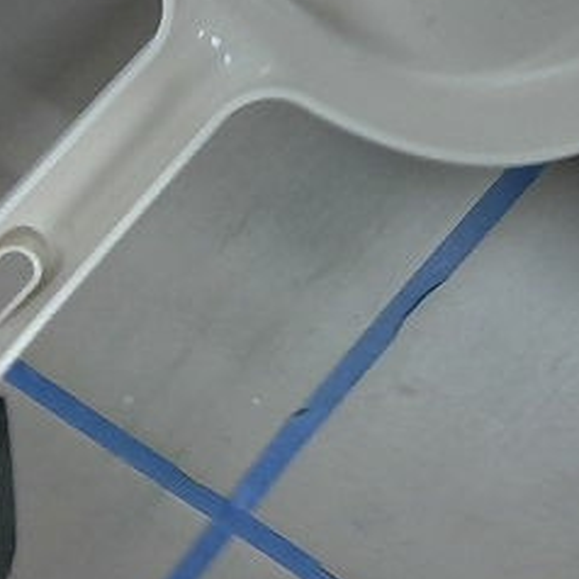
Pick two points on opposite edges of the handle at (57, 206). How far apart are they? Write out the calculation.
Actual size: about 2.9 cm
Edge pixels: (24, 176), (106, 249)
Size in the image = sqrt((106 - 24)^2 + (249 - 176)^2) = 110 px
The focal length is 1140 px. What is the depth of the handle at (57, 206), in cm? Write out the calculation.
Distance from the camera = focal length * actual size / size in the image = 1140 * 2.9 / 110 = 30.1 cm
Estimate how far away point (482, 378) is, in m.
0.407
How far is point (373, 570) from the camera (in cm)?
42.9
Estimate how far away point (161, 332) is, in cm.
40.6
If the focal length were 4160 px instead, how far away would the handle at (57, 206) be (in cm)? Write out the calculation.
Distance from the camera = focal length * actual size / size in the image = 4160 * 2.9 / 110 = 109.7 cm
